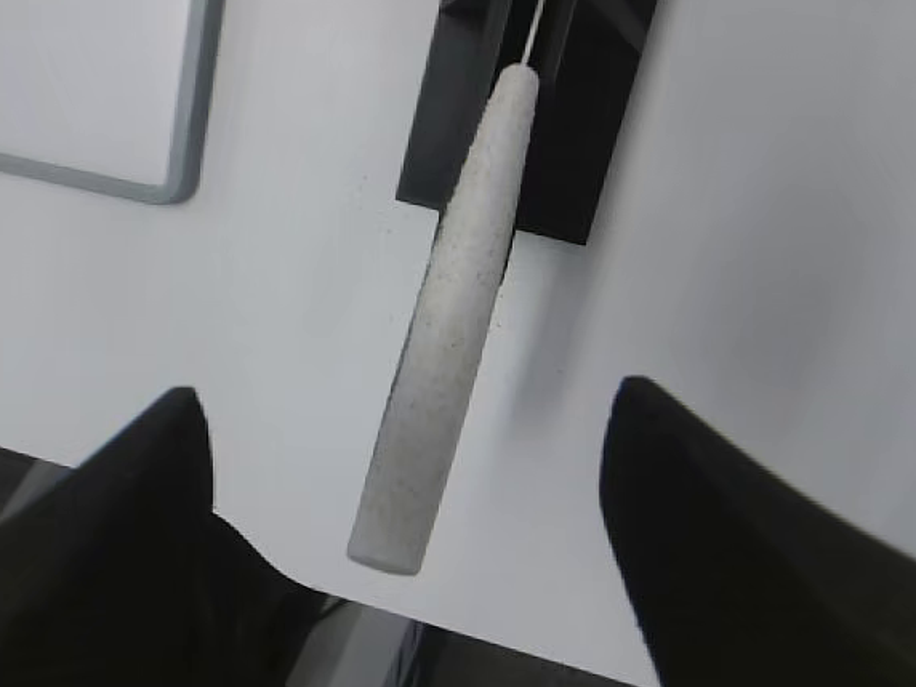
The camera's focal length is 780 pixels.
Question: How much lateral travel brings the tool tip in line with the handle at pixel column 444, row 330? Roughly is fine.
Answer: With respect to the gripper tips, the lateral displacement of the handle at pixel column 444, row 330 is 0.01 m to the right.

Question: How far is the handle at pixel column 444, row 330 in front of your fingers, counting only the direction they point? Roughly is fine.
Answer: The along-axis distance from the fingertips to the handle at pixel column 444, row 330 works out to 0.06 m.

